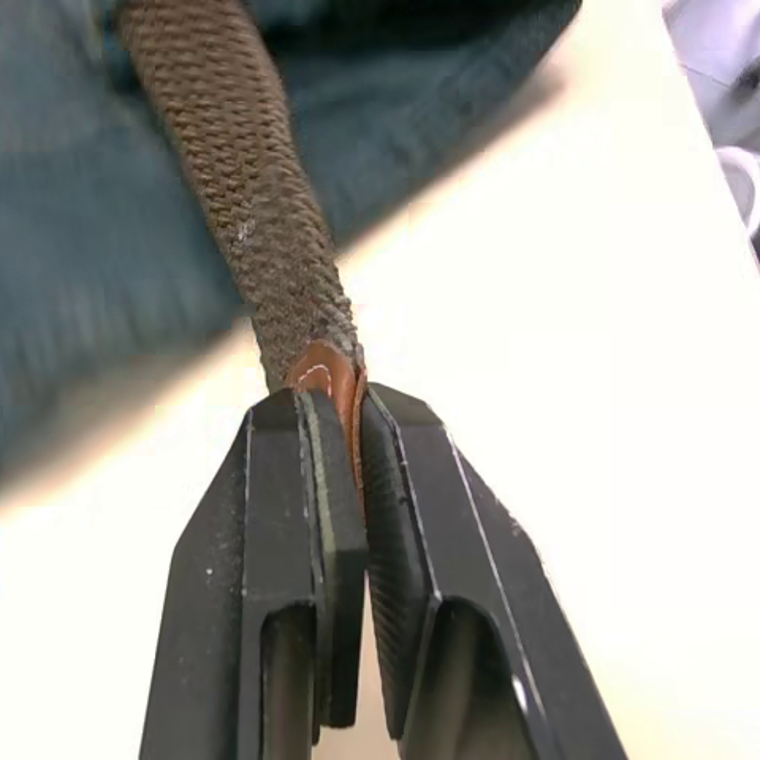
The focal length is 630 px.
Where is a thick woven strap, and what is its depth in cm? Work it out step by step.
Location: (203, 64)
Opposite edges: (203, 206), (299, 165)
Apparent size = √((299 - 203)² + (206 - 165)²) = 104 px
Actual size ≈ 2.5 cm
Depth = focal length · actual size / apparent size = 630 · 2.5 / 104 = 15.1 cm
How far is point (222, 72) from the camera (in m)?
0.153
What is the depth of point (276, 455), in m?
0.070
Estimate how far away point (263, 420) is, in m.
0.076
